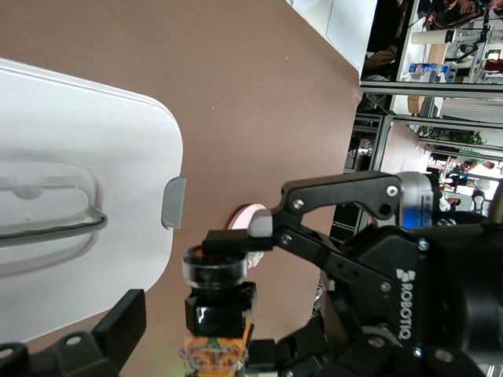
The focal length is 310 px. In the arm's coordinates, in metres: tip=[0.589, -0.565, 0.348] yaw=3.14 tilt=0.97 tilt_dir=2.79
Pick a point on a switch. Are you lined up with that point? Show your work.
Switch: at (220, 302)
Spot straight below the gripper: (228, 303)
Gap right in the picture ≈ -0.001 m
Gap up in the picture ≈ -0.001 m
Picture right, in the arm's axes = (cos(yaw), sin(yaw)) = (cos(3.14), sin(3.14)) = (-1.000, 0.002)
Picture up, in the arm's axes = (-sin(yaw), cos(yaw)) = (-0.002, -1.000)
Move = gap right × picture right + gap up × picture up = -0.001 × (-1.000, 0.002) + (-0.001) × (-0.002, -1.000) = (0.001, 0.001) m
New position = tip + move = (0.589, -0.565) + (0.001, 0.001) = (0.590, -0.564) m
Length of the move = √(0.001² + 0.001²) = 0.001 m
Lined up (within 0.02 m)? 0.001 < 0.02, so yes
